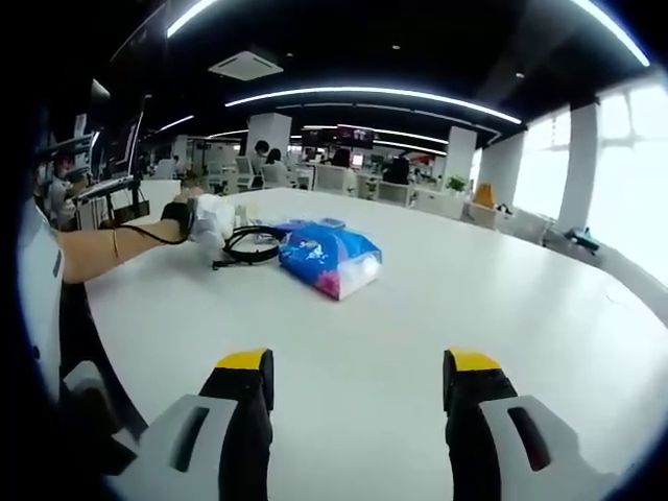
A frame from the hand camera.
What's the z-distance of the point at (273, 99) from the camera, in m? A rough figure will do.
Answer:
4.2 meters
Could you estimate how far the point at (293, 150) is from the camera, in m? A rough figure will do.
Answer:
5.2 meters
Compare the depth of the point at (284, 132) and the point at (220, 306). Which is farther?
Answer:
The point at (284, 132)
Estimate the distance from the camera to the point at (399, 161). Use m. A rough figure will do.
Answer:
3.5 meters
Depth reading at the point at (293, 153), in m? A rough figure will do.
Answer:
5.1 meters
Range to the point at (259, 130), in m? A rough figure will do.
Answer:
4.6 meters
